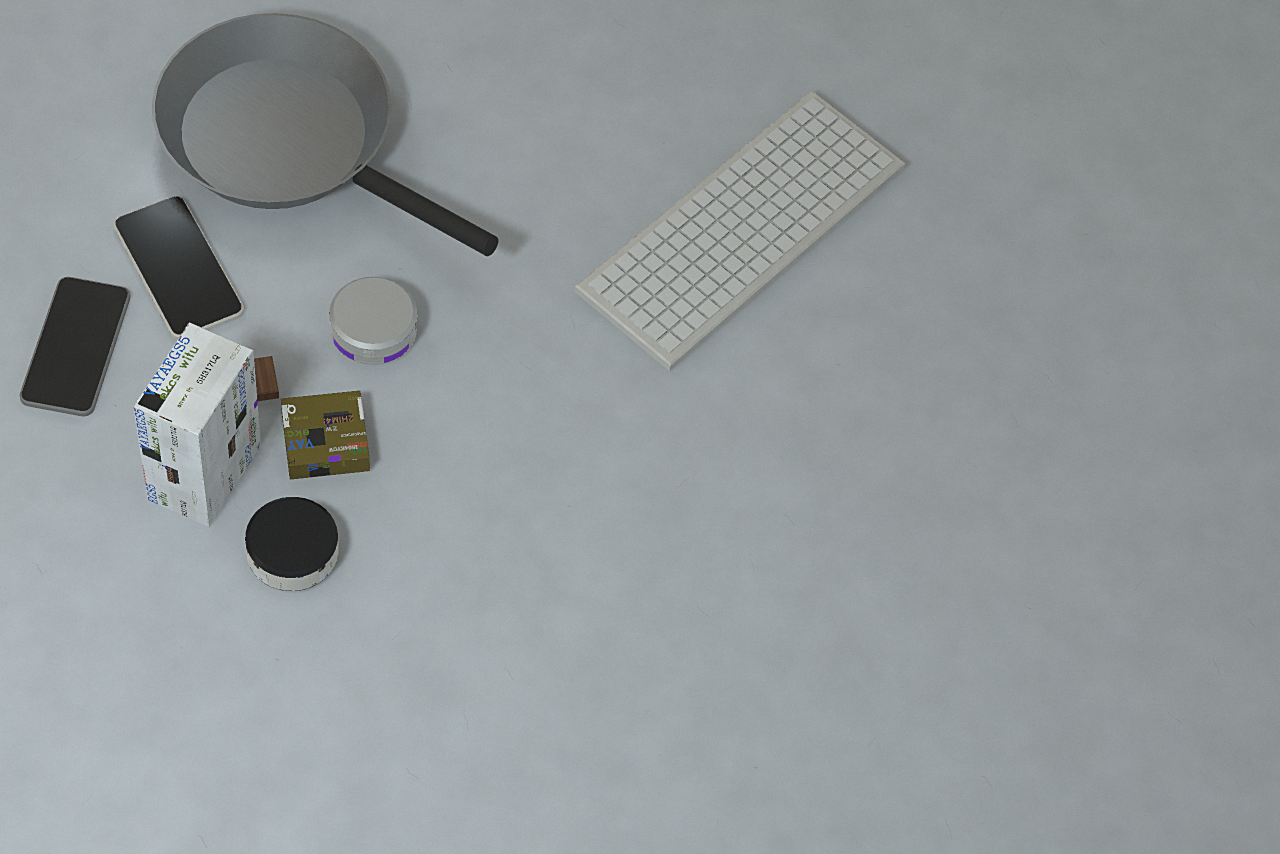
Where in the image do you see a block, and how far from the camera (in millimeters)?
(265, 379), 2602 millimeters

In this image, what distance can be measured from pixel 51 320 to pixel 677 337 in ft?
1.996

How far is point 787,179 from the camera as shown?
277.1 centimetres

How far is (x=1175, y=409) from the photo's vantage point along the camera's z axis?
8.802ft

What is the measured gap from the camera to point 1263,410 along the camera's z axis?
2690 mm

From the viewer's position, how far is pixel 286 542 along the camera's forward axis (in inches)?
97.98

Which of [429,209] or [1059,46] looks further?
[1059,46]

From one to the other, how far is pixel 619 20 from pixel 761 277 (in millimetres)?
362

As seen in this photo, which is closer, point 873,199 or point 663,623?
point 663,623

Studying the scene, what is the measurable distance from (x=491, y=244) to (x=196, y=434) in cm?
39.8

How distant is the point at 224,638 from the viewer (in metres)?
2.472

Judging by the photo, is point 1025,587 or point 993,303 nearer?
point 1025,587

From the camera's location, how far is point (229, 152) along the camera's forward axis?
2750mm

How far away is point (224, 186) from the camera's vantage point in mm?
2727

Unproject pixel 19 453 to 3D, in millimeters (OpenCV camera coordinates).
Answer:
(-585, 25, 2555)

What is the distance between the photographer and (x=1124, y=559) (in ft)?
8.496

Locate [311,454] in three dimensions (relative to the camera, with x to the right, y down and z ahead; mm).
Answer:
(-309, 26, 2548)

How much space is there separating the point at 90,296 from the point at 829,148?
0.765 metres
